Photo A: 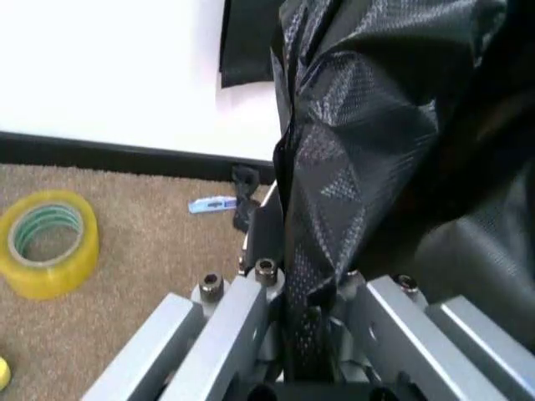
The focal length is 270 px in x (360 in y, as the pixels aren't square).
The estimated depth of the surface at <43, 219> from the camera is 418 millimeters.
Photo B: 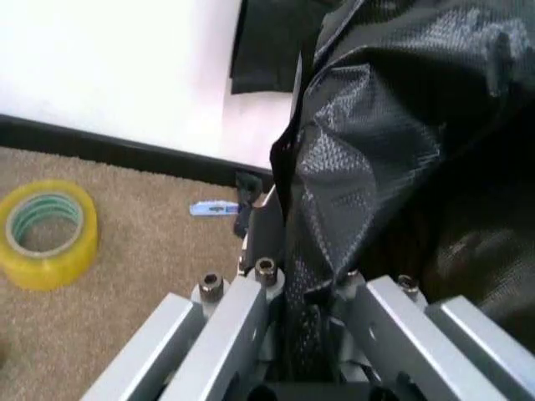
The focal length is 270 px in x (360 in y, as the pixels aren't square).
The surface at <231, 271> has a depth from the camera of 512 millimeters.
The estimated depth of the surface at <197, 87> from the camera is 456 millimeters.
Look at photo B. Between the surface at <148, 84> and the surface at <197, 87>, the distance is 77 millimeters.
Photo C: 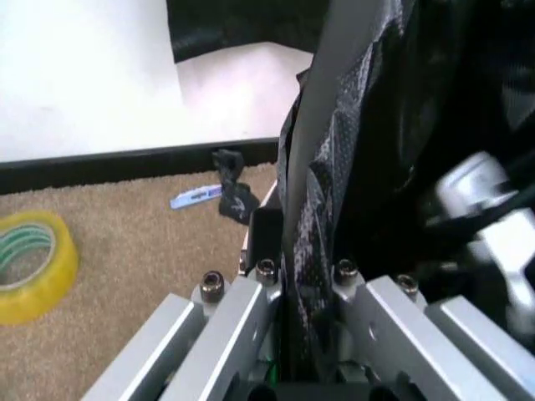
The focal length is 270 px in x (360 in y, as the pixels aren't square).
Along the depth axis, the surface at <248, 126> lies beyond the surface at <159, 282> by 117 millimeters.
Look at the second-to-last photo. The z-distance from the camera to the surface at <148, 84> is 438 millimeters.
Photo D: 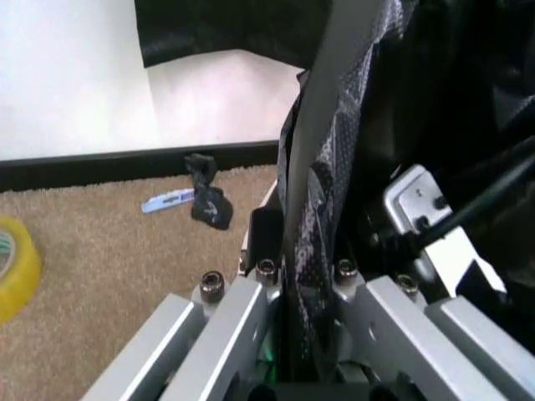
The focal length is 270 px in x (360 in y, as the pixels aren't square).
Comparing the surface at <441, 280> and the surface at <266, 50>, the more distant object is the surface at <266, 50>.
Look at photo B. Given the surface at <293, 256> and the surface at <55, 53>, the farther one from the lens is the surface at <55, 53>.
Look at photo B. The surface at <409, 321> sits 70 millimeters from the camera.
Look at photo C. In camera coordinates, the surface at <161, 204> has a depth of 516 millimeters.
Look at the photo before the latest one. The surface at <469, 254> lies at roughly 155 millimeters from the camera.
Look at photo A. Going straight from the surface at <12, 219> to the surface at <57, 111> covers 140 millimeters.
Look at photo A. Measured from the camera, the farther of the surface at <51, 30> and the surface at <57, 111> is the surface at <57, 111>.
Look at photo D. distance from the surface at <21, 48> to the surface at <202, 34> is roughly 244 millimeters
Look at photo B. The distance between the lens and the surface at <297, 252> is 91 millimeters.
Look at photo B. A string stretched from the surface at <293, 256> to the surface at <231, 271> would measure 435 millimeters.
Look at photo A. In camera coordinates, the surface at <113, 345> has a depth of 392 millimeters.
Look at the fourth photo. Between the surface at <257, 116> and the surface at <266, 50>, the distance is 129 millimeters.
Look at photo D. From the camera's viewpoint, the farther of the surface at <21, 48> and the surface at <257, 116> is the surface at <257, 116>.
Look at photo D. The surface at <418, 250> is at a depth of 139 millimeters.
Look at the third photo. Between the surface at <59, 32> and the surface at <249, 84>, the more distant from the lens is the surface at <249, 84>.
